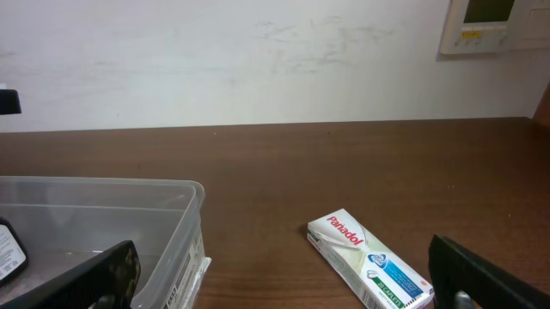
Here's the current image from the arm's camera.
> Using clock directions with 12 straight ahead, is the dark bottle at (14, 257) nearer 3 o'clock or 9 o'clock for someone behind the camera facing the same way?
9 o'clock
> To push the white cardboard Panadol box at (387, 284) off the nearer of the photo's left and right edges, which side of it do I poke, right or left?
left
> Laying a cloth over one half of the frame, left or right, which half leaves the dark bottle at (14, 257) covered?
left
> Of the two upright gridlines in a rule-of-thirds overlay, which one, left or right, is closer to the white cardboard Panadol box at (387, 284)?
right
